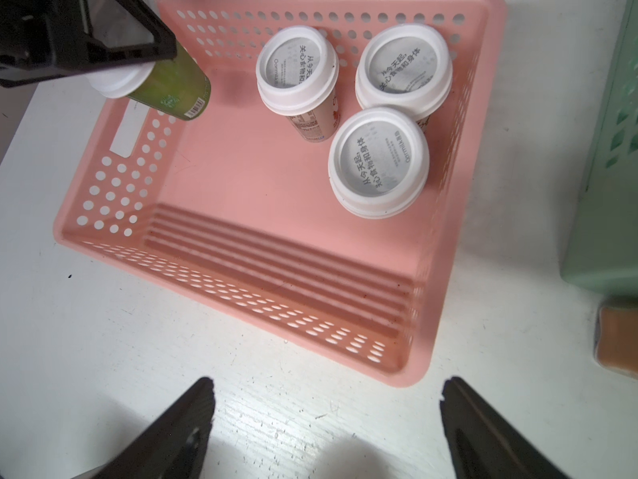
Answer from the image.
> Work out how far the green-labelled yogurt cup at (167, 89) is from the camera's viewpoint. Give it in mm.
About 217 millimetres from the camera.
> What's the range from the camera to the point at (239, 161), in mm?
311 millimetres, roughly.
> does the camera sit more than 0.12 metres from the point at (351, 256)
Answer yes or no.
yes
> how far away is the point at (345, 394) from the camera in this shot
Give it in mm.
Close to 238 millimetres.
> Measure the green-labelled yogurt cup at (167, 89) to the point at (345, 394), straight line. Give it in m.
Roughly 0.281 metres.
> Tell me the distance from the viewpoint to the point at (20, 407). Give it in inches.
13.1 inches.
